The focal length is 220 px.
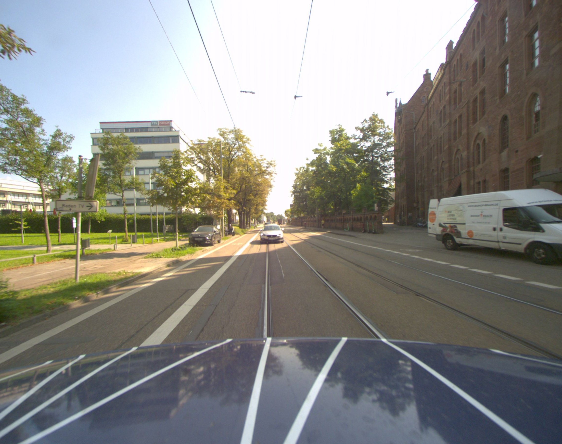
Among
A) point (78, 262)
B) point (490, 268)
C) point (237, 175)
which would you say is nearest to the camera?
point (490, 268)

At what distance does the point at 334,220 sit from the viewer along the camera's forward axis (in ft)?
124

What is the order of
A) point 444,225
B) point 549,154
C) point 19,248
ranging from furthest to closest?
1. point 19,248
2. point 549,154
3. point 444,225

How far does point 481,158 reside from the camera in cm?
2094

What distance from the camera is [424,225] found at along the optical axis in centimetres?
3315

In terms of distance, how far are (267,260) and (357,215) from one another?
2052cm

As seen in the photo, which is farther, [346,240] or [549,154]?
[346,240]

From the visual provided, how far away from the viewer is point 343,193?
3530 cm

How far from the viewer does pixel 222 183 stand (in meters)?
21.4

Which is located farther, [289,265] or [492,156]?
[492,156]

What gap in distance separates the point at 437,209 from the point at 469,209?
213 cm

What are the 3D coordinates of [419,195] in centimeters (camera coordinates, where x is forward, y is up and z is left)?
(4570, 525, -2702)

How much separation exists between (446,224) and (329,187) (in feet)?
82.3

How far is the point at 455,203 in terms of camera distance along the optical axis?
36.0 feet

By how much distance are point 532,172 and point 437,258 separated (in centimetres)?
1122

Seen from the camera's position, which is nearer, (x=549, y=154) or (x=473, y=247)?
(x=473, y=247)

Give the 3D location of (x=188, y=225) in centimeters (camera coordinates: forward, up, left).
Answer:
(3797, -57, 1629)

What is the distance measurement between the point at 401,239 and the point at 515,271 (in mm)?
11270

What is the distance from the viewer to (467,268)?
25.2ft

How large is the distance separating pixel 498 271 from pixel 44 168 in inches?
811

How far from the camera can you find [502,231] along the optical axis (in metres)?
8.64

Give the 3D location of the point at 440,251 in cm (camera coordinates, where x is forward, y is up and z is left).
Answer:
(1164, -150, -793)

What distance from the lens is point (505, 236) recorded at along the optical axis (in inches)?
335
